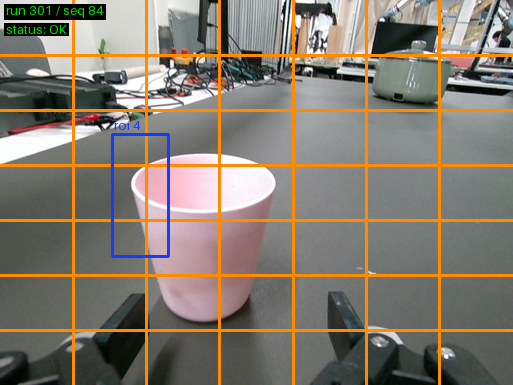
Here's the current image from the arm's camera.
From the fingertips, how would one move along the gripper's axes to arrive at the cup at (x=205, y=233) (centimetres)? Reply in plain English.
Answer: The fingertips need to go 1.5 centimetres left, 4.6 centimetres up and 1.5 centimetres back.
